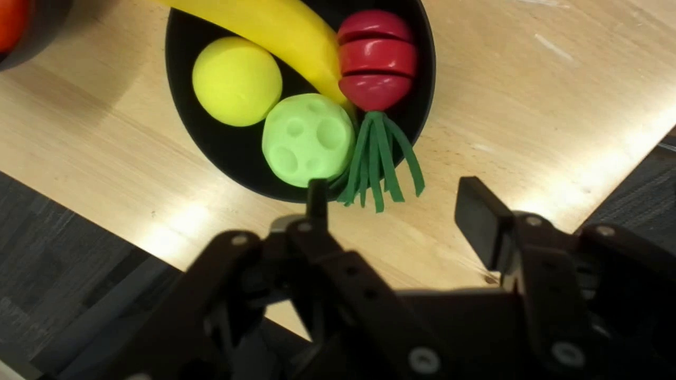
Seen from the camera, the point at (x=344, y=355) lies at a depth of 7.7 centimeters.
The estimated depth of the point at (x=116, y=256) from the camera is 150.8 centimeters.
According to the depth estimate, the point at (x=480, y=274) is 34.1 centimeters from the camera.
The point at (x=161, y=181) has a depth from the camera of 35.8 centimeters.
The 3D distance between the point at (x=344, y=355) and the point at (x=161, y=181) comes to 32.8 centimeters.
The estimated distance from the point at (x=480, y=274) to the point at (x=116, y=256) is 154.2 centimeters.
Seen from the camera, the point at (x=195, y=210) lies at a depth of 36.3 centimeters.
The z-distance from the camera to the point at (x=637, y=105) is 27.4 centimeters.
